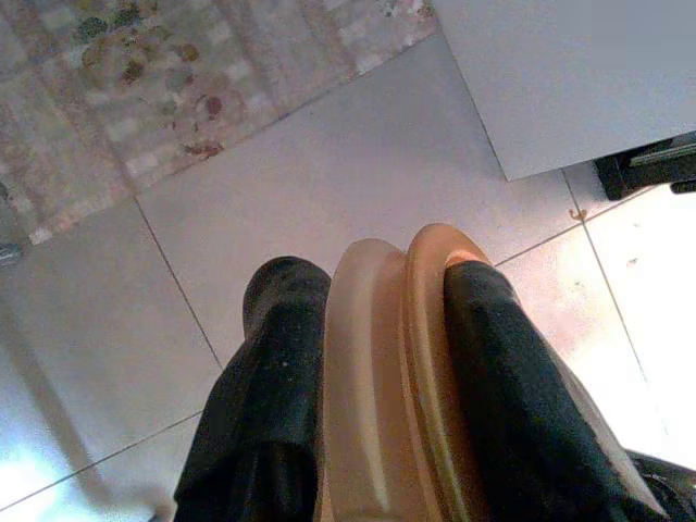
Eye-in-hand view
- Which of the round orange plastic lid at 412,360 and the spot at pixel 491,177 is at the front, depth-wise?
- the round orange plastic lid at 412,360
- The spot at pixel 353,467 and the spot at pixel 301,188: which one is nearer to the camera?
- the spot at pixel 353,467
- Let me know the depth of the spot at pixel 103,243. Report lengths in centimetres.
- ~59.4 cm
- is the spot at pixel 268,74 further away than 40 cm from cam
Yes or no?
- yes
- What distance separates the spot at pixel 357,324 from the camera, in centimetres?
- ~7.6 cm
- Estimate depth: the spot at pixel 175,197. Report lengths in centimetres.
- ~60.3 cm
